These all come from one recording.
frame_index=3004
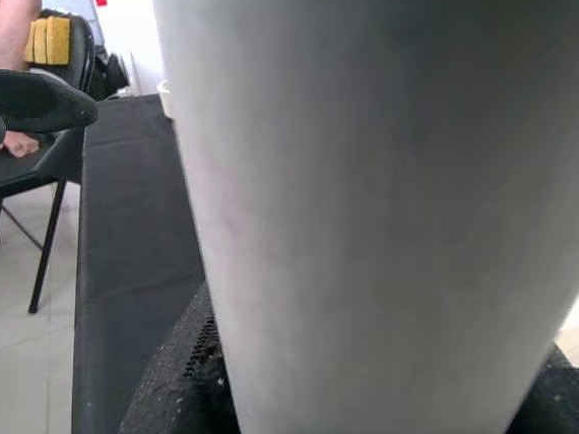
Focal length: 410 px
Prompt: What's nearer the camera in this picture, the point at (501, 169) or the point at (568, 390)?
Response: The point at (501, 169)

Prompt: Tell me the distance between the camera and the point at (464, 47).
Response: Approx. 3.5 cm

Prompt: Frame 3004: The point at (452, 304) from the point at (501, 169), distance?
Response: Approx. 1.7 cm

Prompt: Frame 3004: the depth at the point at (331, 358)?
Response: Approx. 5.5 cm

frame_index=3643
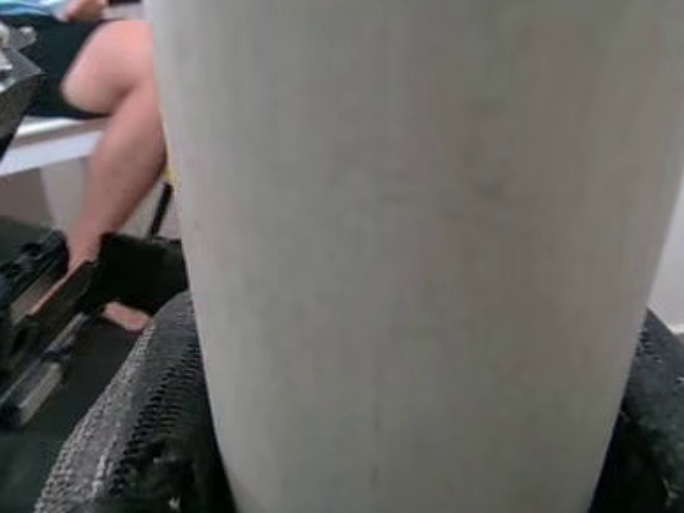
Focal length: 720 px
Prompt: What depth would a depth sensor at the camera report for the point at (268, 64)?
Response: Approx. 5.2 cm

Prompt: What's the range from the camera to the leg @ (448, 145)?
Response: Approx. 5.2 cm

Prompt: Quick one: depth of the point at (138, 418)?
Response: Approx. 6.6 cm

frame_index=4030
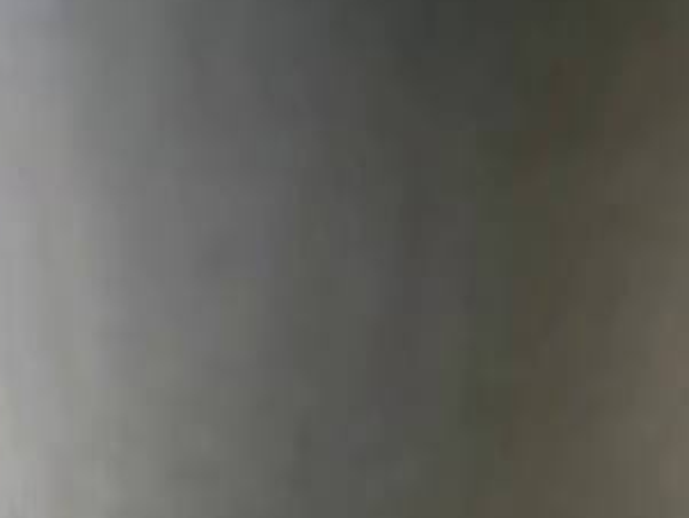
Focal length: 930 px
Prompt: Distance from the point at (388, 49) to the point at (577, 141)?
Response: Approx. 1.0 cm

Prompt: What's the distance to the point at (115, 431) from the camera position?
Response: Approx. 5.6 cm

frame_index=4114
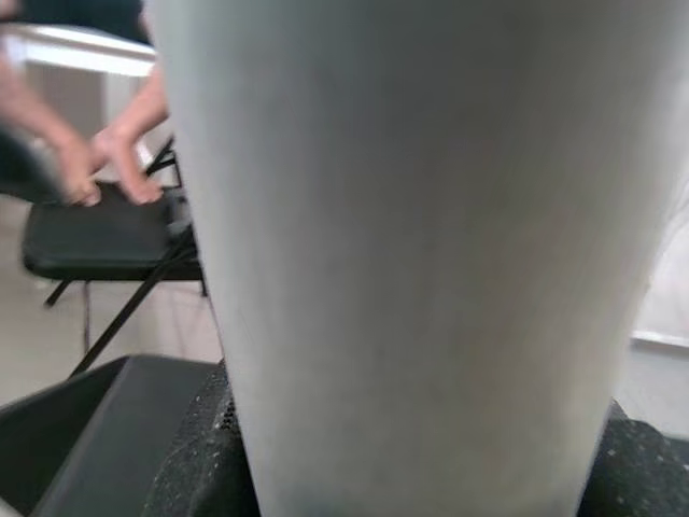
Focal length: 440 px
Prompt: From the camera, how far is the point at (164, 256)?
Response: Approx. 87.3 cm

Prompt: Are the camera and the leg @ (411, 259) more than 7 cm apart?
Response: No

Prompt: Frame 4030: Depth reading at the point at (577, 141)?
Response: Approx. 4.7 cm

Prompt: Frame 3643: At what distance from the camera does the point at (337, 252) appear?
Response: Approx. 5.7 cm

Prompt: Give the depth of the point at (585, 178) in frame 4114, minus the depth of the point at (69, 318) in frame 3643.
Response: -16.4 cm

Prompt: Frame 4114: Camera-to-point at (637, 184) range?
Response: Approx. 4.6 cm

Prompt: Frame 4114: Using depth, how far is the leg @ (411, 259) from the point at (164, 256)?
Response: Approx. 90.4 cm

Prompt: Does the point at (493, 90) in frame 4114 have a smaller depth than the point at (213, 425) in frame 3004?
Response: Yes

